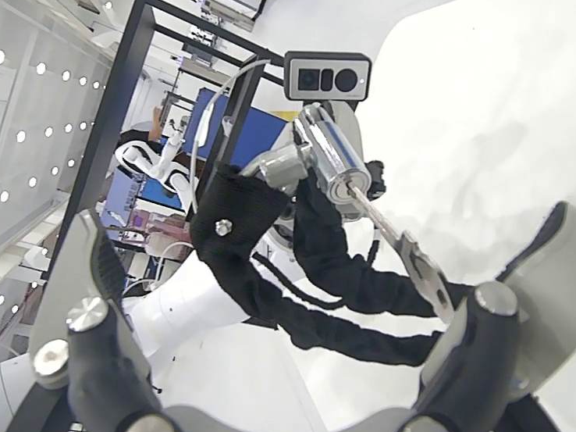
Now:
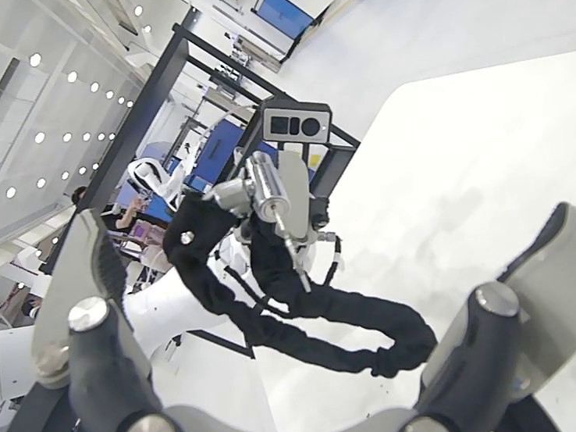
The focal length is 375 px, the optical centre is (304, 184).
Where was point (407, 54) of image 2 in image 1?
out of view
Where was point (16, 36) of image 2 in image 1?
out of view
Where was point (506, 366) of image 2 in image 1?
on the gripper
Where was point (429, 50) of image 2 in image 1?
out of view
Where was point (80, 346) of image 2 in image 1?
on the gripper
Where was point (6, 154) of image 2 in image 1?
out of view
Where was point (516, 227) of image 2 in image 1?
out of view
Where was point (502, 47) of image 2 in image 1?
out of view
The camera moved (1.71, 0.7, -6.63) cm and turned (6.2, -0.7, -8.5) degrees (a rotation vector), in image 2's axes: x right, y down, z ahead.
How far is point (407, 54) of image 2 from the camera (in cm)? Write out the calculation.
Match in image 1: out of view, so can't triangulate
Estimated depth ≈ 259.9 cm
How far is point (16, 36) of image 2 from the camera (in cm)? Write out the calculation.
Match in image 1: out of view, so can't triangulate
Estimated depth ≈ 455.8 cm
